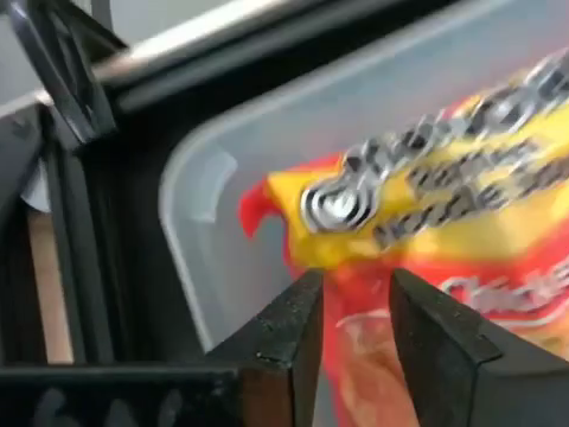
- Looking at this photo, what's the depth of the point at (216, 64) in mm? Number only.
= 166
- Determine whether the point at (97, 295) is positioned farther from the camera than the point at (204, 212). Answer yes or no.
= Yes.
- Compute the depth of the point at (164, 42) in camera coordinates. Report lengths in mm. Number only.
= 181
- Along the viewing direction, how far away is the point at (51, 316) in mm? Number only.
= 190
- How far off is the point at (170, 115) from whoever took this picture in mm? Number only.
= 180
